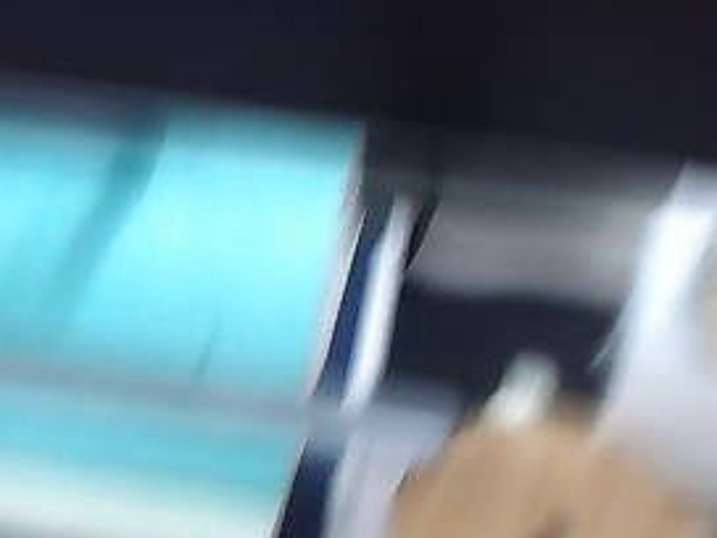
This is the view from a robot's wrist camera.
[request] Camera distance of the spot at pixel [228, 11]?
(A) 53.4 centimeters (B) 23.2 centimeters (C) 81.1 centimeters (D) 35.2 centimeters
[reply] D
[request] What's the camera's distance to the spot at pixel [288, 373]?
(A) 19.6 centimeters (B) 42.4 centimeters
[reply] B
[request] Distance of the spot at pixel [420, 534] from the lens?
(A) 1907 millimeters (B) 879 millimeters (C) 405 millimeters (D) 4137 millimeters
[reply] C
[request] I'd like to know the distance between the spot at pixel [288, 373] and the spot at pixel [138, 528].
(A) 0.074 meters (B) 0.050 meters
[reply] A
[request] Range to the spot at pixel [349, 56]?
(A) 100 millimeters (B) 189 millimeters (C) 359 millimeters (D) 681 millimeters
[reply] C
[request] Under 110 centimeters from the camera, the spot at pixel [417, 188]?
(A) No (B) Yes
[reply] B
